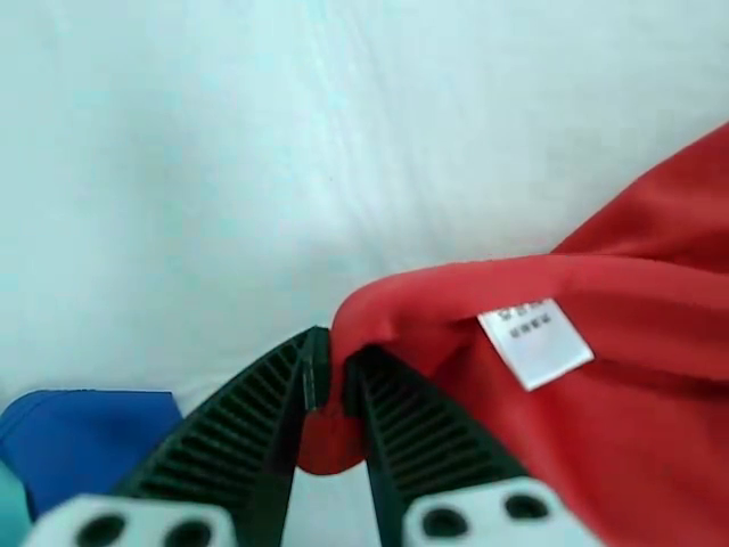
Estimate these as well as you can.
Prompt: Estimate the real-world distance between point (x=420, y=212) and the white label near (x=534, y=342). Answer in cm.
Response: 5.2 centimeters

Prompt: I want to know how far the white label near (x=534, y=342) is from the camera. Answer in cm.
Response: 13.5 centimeters

Prompt: If I'm looking through this camera, how far away is point (x=111, y=519) in cm?
Response: 7.2 centimeters

Prompt: distance camera point (x=420, y=212)
Answer in cm.
Response: 15.9 centimeters

Prompt: How much further from the camera does point (x=15, y=383) appear to be than point (x=281, y=160) in cm?
Response: 4.7 centimeters

Prompt: At what distance from the camera does point (x=312, y=318) appear in cm?
Response: 17.3 centimeters

Prompt: i need the depth for point (x=353, y=170)
Answer in cm.
Response: 16.5 centimeters

